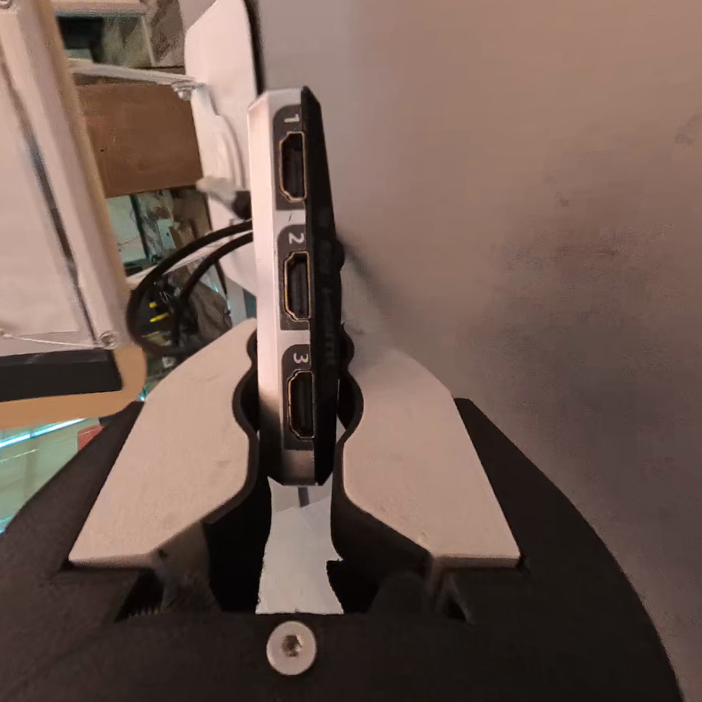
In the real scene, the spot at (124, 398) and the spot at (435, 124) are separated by eleven inches, point to point.
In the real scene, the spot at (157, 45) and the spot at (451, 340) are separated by one hundred fifty inches, point to point.
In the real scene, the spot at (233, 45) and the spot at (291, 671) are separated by fourteen inches, point to point.
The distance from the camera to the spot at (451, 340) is eight inches.
